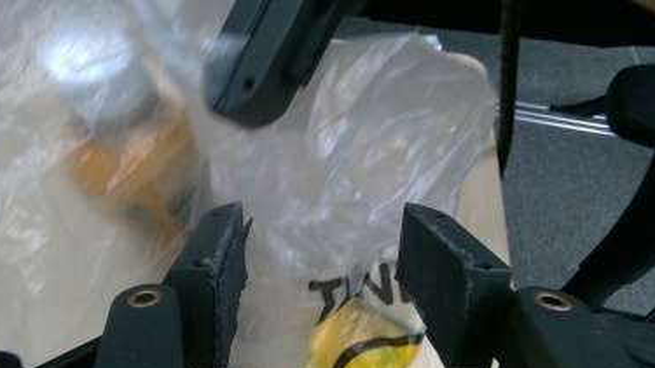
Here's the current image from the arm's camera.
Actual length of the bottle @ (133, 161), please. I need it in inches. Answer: 3.3 inches.
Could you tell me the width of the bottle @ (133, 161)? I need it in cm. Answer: 4.2 centimeters.
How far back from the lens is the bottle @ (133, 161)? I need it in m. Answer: 0.145 meters.
